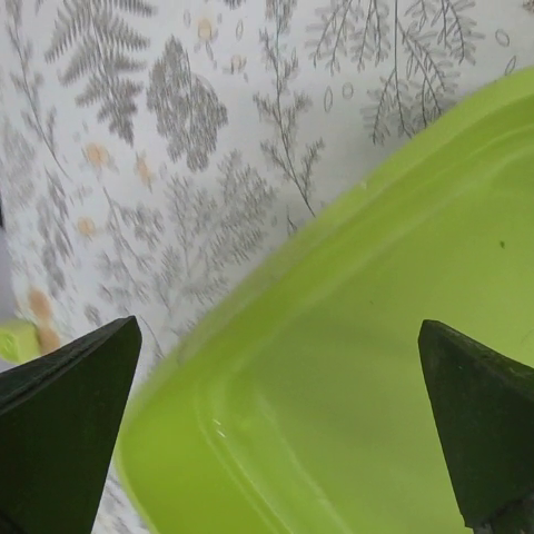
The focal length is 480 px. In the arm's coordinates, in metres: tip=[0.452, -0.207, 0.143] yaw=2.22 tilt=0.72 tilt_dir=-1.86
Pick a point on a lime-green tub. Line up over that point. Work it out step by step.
Lime-green tub: at (503, 233)
Where the gripper would land: (388, 243)
Error right in the picture ≈ 0.055 m
Error up in the picture ≈ 0.012 m
Picture right, in the arm's axes = (cos(yaw), sin(yaw)) = (cos(2.22), sin(2.22)) = (-0.605, 0.797)
Picture up, in the arm's axes = (-sin(yaw), cos(yaw)) = (-0.797, -0.605)
Move = error right × picture right + error up × picture up = 0.055 × (-0.605, 0.797) + 0.012 × (-0.797, -0.605) = (-0.043, 0.037) m
Goal = tip + move = (0.452, -0.207) + (-0.043, 0.037) = (0.409, -0.170) m
Length of the move = √((-0.043)² + 0.037²) = 0.057 m
Lined up already (within 0.02 m)? 0.057 ≥ 0.02, so no
